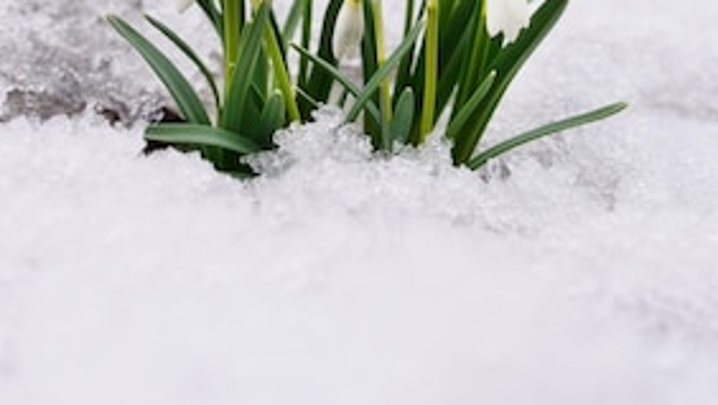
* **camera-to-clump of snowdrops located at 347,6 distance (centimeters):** 43.5
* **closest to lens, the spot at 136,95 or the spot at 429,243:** spot at 429,243
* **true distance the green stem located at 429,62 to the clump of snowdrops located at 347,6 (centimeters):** 2.5
